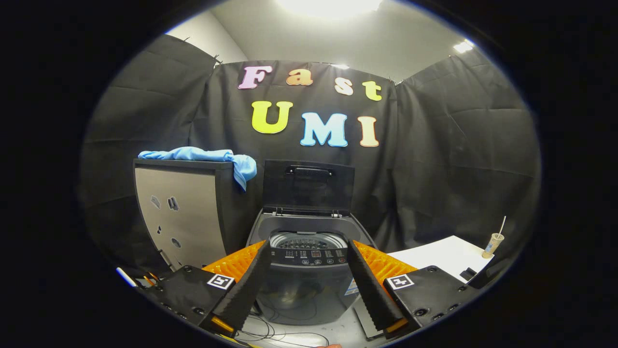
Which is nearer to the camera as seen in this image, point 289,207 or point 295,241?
point 295,241

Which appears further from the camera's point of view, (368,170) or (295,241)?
(368,170)

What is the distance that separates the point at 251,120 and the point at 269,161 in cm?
72.3

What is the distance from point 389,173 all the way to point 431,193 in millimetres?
437

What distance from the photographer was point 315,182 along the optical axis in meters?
0.61

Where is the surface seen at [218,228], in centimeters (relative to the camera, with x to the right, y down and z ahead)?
(-23.4, 13.5, 32.3)

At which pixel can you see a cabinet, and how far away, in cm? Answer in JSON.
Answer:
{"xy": [180, 212], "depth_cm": 30.0}

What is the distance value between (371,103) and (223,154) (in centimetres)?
129.4

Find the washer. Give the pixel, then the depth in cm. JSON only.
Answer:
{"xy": [307, 263], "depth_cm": 28.8}

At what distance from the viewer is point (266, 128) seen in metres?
1.09

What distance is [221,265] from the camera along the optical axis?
84 millimetres

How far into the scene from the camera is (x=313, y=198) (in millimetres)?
611

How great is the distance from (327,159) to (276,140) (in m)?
0.41

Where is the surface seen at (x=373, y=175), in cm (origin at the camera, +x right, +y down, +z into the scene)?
(48.7, -4.6, 120.6)

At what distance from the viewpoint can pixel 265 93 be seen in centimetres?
105.1

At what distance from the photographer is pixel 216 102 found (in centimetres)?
92.6

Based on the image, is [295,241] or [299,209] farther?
[299,209]

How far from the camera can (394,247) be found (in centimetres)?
94.9

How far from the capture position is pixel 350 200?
24.96 inches
